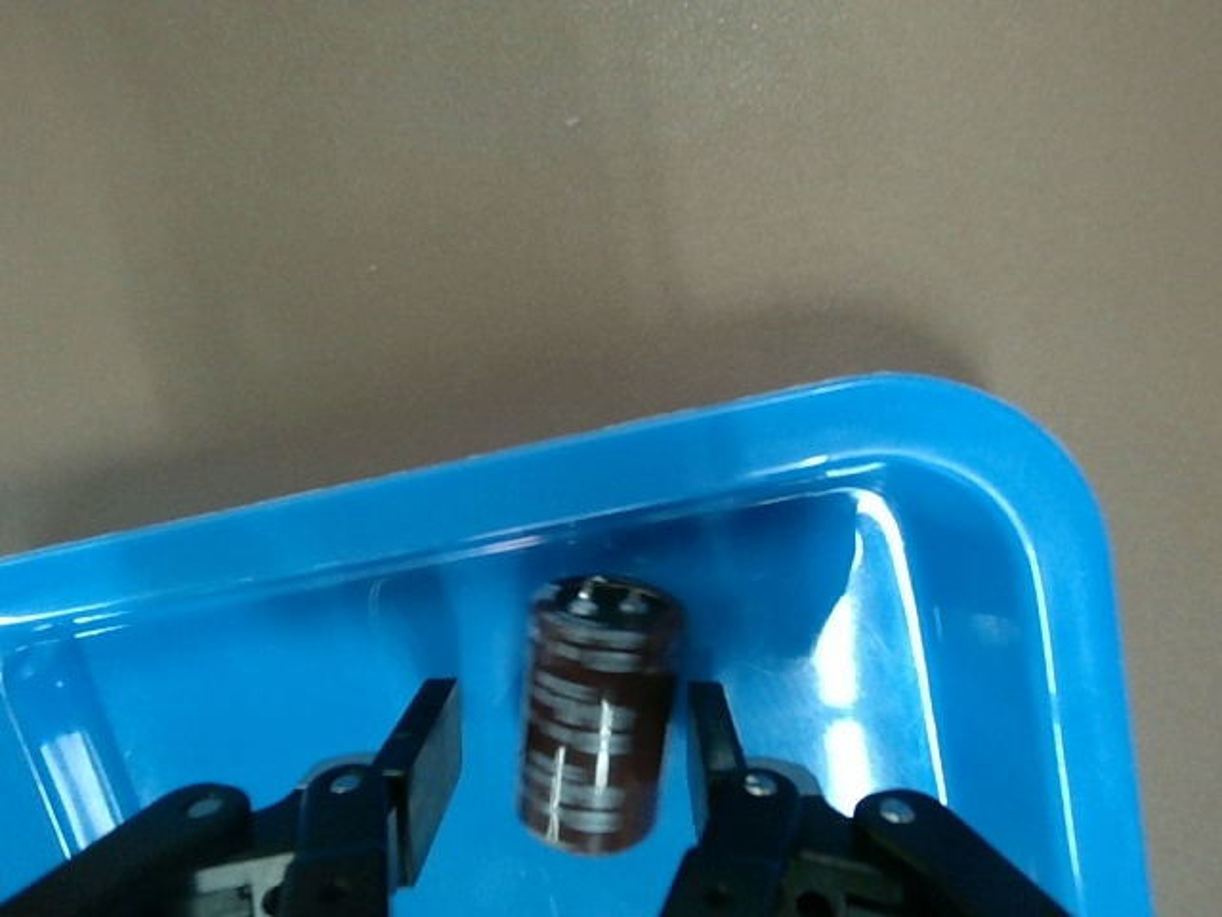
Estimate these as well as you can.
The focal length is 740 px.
(1) Measure the straight-line distance from the dark brown capacitor at (602, 717) to the blue tray at (993, 518). Answer in m.
Solution: 0.075
(2) The dark brown capacitor at (602, 717), length end to end (m)?
Solution: 0.051
(3) Determine the physical width of the dark brown capacitor at (602, 717). Answer in m.
Solution: 0.027
